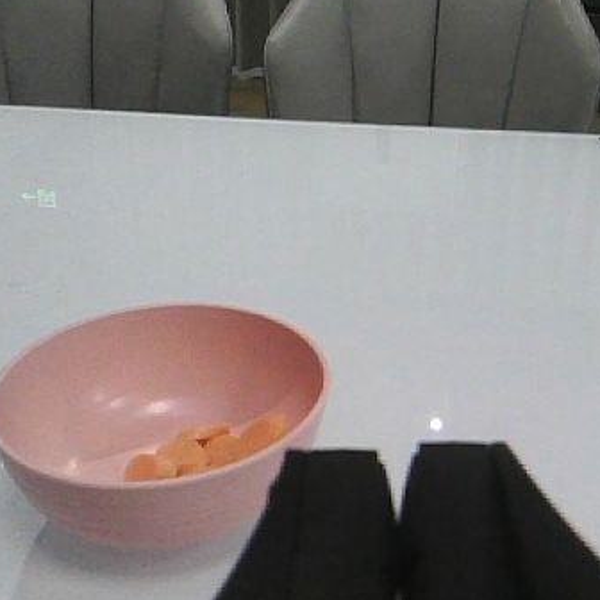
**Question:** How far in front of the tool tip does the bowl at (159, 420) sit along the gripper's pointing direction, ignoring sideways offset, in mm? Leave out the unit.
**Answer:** 237

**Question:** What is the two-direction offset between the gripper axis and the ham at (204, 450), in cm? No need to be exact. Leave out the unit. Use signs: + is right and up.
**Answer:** [-8, -13]

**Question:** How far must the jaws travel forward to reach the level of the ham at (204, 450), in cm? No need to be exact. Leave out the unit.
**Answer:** 23

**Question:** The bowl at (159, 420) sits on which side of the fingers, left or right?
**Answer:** left

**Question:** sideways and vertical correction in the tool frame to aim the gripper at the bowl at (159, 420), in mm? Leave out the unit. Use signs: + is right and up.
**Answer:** [-99, -123]

